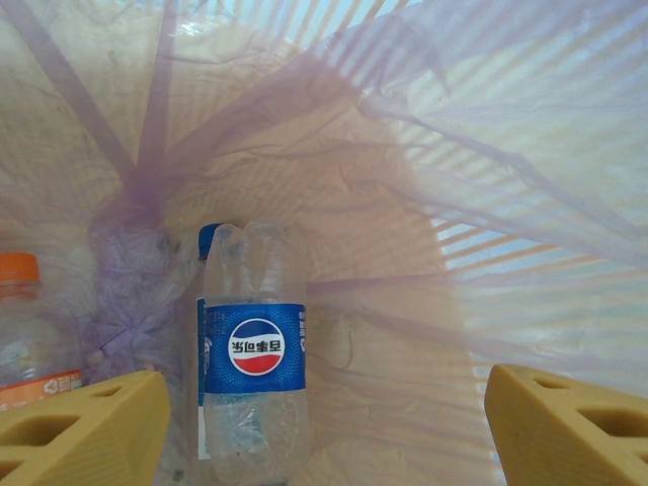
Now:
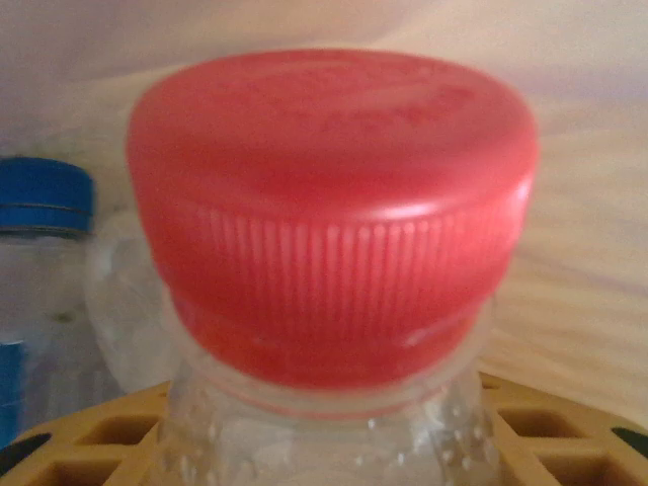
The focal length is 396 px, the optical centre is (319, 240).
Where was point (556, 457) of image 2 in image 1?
on the gripper
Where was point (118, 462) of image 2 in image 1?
on the gripper
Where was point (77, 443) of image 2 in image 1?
on the gripper
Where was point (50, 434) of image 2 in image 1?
on the gripper
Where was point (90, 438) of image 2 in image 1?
on the gripper
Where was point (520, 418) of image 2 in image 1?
on the gripper
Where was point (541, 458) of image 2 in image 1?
on the gripper
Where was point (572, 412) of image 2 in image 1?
on the gripper
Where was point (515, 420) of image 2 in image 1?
on the gripper
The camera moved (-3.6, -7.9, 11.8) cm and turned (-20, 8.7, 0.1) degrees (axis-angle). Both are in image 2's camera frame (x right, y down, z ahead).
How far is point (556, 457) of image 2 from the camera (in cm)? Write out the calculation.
Match in image 1: it moves with the camera, so can't triangulate
Depth ≈ 5.8 cm
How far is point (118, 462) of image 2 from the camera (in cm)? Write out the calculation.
Match in image 1: it moves with the camera, so can't triangulate
Depth ≈ 5.7 cm
